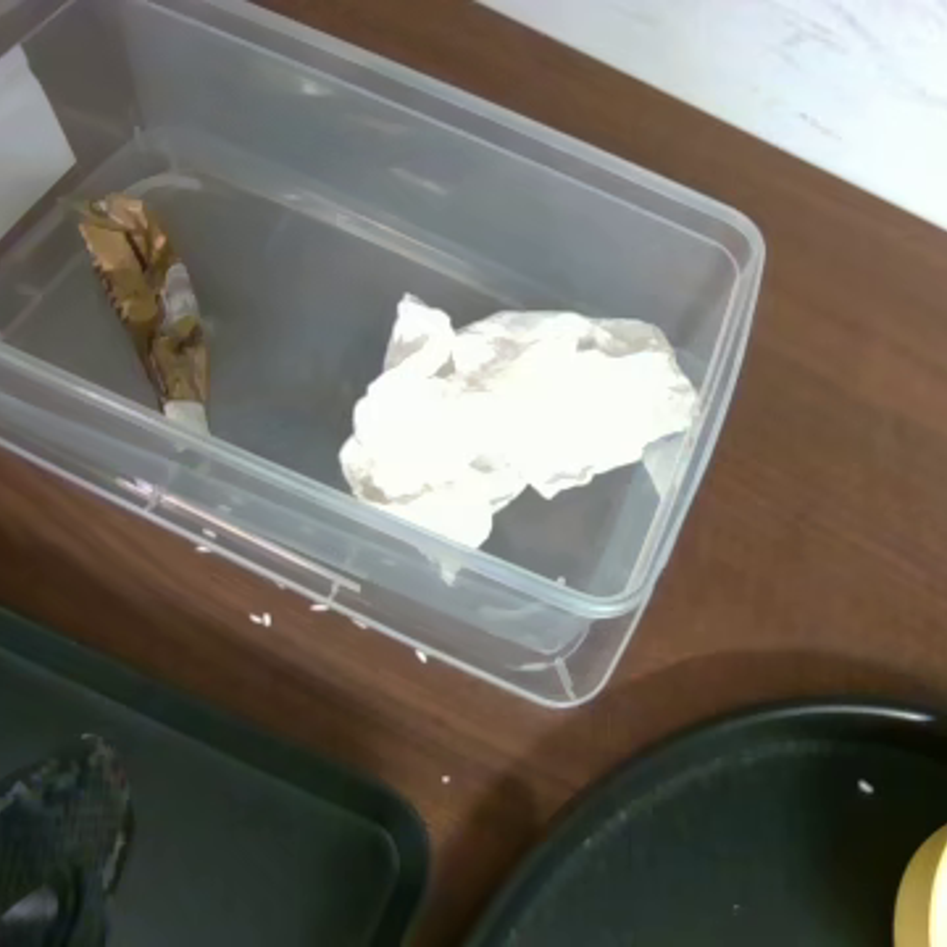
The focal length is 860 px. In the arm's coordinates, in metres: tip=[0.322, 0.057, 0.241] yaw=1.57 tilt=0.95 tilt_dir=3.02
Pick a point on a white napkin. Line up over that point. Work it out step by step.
White napkin: pixel (524, 406)
Going straight down, the gripper lands at: (430, 876)
Gap right in the image ≈ 0.024 m
Gap up in the image ≈ 0.174 m
Image right, in the arm's axes = (cos(yaw), sin(yaw)) = (cos(1.57), sin(1.57)) = (0.001, 1.000)
Image up, in the arm's axes = (-sin(yaw), cos(yaw)) = (-1.000, 0.001)
Move = gap right * image right + gap up * image up = 0.024 * (0.001, 1.000) + 0.174 * (-1.000, 0.001) = (-0.174, 0.024) m
New position = tip + move = (0.322, 0.057) + (-0.174, 0.024) = (0.148, 0.081) m
Length of the move = sqrt((-0.174)^2 + 0.024^2) = 0.176 m
Already lined up (within 0.02 m)? 0.176 >= 0.02, so no
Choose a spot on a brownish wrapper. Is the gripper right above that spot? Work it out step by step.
Brownish wrapper: pixel (140, 293)
Going straight down, the gripper lands at: (430, 876)
Gap right in the image ≈ -0.146 m
Gap up in the image ≈ 0.235 m
Image right, in the arm's axes = (cos(yaw), sin(yaw)) = (cos(1.57), sin(1.57)) = (0.001, 1.000)
Image up, in the arm's axes = (-sin(yaw), cos(yaw)) = (-1.000, 0.001)
Move = gap right * image right + gap up * image up = -0.146 * (0.001, 1.000) + 0.235 * (-1.000, 0.001) = (-0.235, -0.146) m
New position = tip + move = (0.322, 0.057) + (-0.235, -0.146) = (0.087, -0.089) m
Length of the move = sqrt((-0.235)^2 + (-0.146)^2) = 0.277 m
Lined up (within 0.02 m)? 0.277 >= 0.02, so no
